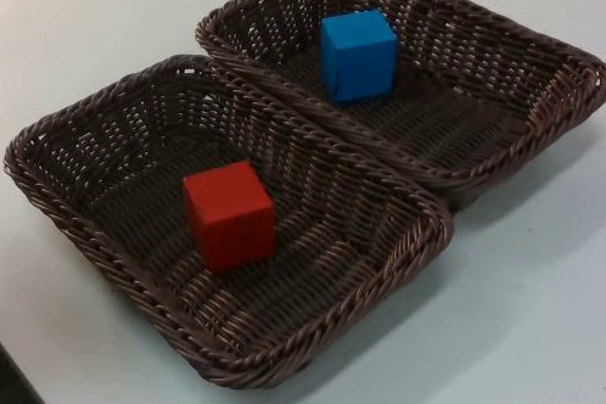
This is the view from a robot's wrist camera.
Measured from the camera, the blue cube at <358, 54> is 23.2 in away.
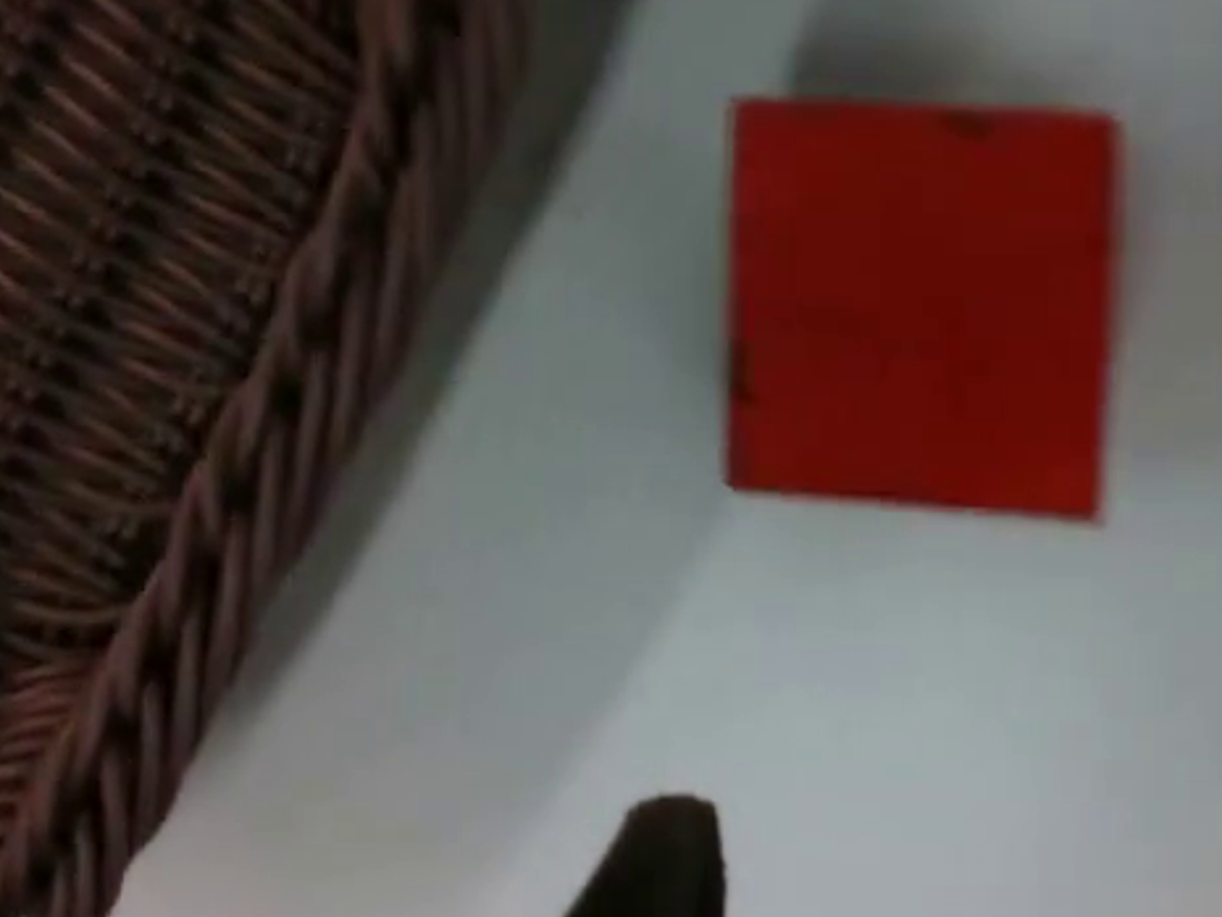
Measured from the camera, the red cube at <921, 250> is 7.7 in away.
